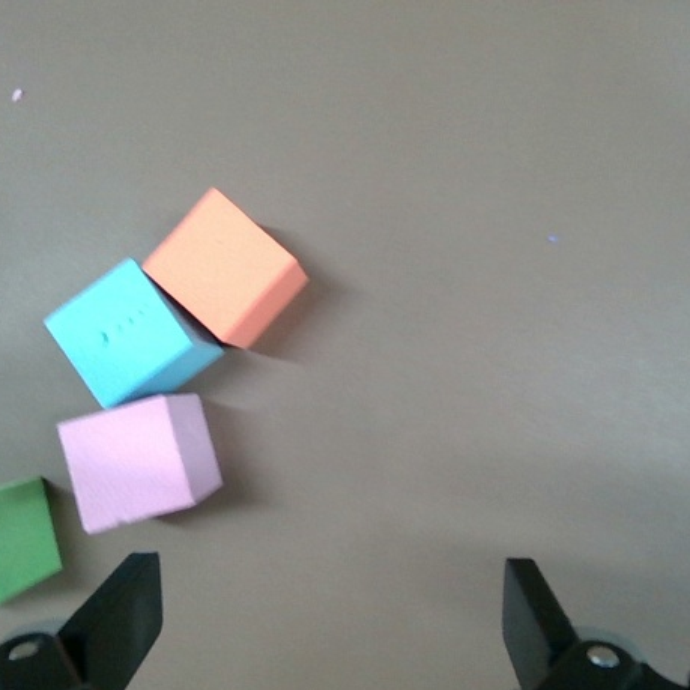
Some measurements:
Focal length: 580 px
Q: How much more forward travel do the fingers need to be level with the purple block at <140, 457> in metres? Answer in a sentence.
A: The forward offset of the purple block at <140, 457> from the gripper's fingertips along the gripper's axis is 0.141 meters.
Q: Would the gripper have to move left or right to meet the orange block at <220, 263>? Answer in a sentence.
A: To center on the orange block at <220, 263>, the arm must translate left.
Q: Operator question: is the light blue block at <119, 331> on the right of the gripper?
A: no
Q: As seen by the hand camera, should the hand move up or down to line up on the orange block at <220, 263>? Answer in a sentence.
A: Seen from the hand camera, aiming at the orange block at <220, 263> calls for a shift up.
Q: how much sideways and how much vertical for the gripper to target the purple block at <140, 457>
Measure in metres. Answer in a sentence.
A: The alignment correction needed for the purple block at <140, 457> in the gripper's own frame is 0.110 meters to the left and 0.002 meters up.
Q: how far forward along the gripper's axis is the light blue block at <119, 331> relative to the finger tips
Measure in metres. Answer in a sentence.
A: Along the tool axis, the light blue block at <119, 331> sits beyond the tool tip by 0.153 meters.
